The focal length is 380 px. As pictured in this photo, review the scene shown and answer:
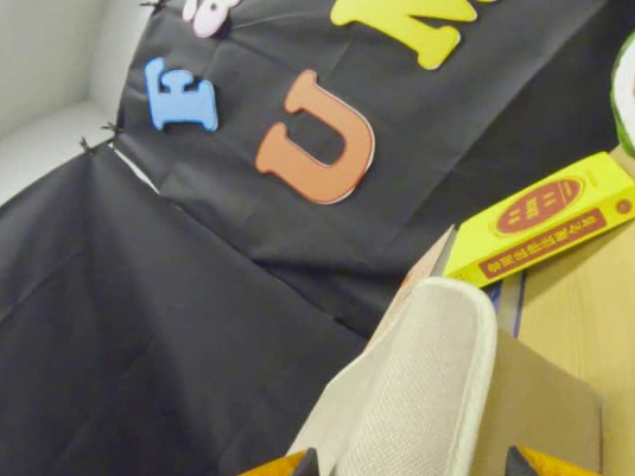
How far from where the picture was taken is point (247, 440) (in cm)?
86.9

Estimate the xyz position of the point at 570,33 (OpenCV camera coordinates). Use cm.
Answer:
(42.1, -46.9, 49.9)

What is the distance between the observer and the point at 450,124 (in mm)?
726

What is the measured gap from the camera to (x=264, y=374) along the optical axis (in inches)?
38.78

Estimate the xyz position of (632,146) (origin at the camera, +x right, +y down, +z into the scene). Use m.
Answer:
(0.364, -0.146, 0.335)

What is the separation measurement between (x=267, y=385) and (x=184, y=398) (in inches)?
9.58

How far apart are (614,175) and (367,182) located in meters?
0.594

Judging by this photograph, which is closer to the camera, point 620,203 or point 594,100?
point 620,203

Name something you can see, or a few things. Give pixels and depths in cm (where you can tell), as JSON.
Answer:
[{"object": "cream woven lid", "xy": [394, 443]}, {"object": "storage box", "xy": [548, 417]}, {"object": "yellow carton", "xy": [548, 216], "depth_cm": 38.4}]

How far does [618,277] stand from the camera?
0.287 m

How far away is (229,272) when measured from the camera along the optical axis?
114.6 cm

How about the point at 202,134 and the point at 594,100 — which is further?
the point at 202,134

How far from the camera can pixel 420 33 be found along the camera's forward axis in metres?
0.663

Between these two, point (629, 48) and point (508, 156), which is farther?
point (508, 156)

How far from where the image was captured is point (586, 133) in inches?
22.60

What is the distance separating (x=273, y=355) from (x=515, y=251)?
0.798m

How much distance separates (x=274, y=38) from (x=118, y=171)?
0.852 m

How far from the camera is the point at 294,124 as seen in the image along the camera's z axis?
92.9cm
